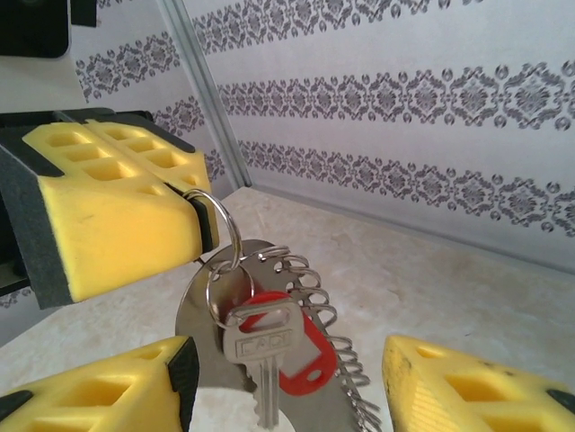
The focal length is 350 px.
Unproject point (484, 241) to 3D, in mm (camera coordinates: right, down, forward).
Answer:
(284, 31, 507)

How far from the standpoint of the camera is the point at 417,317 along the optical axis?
0.428m

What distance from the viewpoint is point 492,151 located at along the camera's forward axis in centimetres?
43.0

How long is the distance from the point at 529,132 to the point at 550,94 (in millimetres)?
45

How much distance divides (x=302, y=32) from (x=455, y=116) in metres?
0.264

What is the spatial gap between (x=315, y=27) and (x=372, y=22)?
9.9cm

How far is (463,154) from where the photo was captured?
46.0cm

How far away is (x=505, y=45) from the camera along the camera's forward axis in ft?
1.186

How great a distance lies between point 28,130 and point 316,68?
0.516m

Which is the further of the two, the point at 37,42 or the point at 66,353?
the point at 66,353

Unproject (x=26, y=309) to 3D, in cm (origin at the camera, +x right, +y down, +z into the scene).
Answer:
(-49.7, 17.0, 66.4)

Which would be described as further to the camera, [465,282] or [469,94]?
[465,282]

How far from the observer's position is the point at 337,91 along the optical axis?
1.824ft

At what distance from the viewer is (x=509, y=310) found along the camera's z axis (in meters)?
0.401

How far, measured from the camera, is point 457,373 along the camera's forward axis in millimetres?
70

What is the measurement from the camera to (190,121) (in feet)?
2.641

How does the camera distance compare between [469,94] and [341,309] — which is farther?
[341,309]

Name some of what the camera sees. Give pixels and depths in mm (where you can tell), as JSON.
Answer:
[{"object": "silver key", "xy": [262, 353], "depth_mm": 105}, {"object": "keyring", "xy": [237, 247]}, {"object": "red plastic tag", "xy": [309, 364], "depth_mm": 116}, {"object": "thin split ring", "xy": [224, 225]}]
